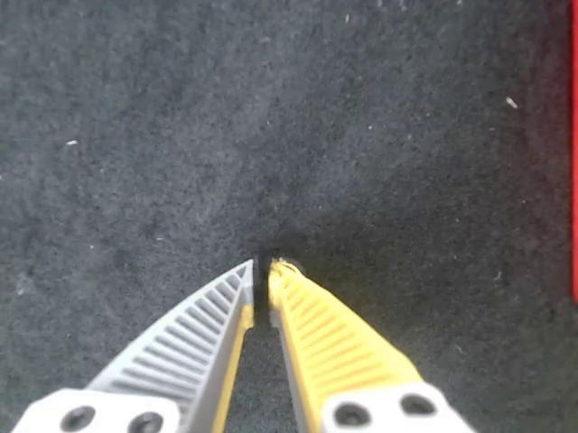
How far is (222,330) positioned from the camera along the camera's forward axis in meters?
0.096

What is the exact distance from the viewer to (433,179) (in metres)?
0.119

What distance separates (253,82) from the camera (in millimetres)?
110

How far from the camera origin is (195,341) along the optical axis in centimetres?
9.2

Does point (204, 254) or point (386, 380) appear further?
point (204, 254)

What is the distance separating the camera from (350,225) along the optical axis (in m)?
0.123

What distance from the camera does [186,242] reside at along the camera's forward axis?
0.124m

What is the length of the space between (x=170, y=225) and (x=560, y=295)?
125mm

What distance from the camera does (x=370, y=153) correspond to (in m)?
0.116

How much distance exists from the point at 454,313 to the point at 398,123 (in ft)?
0.214

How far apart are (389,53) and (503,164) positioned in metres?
0.046

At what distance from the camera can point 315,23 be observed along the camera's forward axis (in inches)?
4.14

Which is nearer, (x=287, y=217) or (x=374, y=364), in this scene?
(x=374, y=364)

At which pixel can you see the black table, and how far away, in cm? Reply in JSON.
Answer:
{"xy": [272, 108], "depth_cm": 11.2}

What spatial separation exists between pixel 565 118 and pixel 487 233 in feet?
0.124

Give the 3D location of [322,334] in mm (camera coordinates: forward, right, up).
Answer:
(96, 10, -29)

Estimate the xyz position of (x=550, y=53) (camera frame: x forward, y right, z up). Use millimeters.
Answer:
(108, 71, 41)
